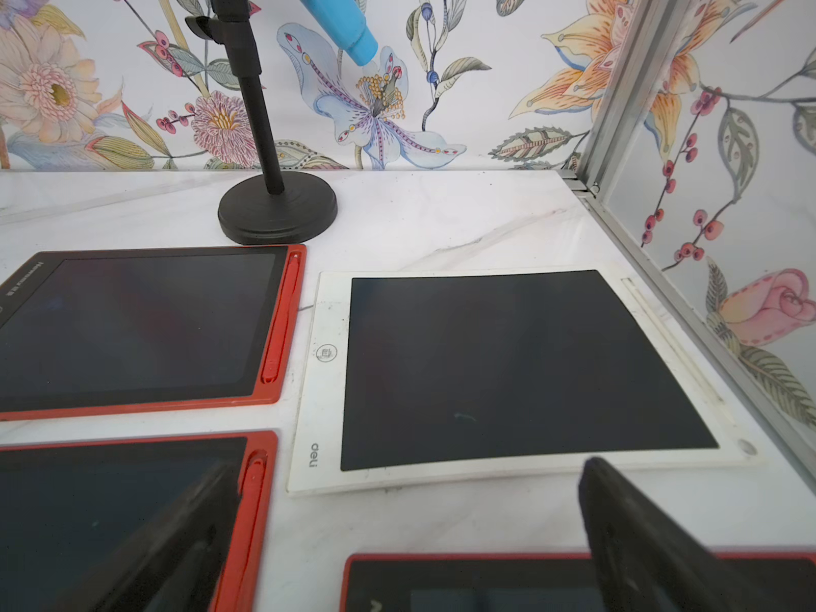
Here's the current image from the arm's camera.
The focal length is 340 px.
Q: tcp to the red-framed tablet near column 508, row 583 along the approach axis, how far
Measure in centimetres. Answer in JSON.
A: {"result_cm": 1.7}
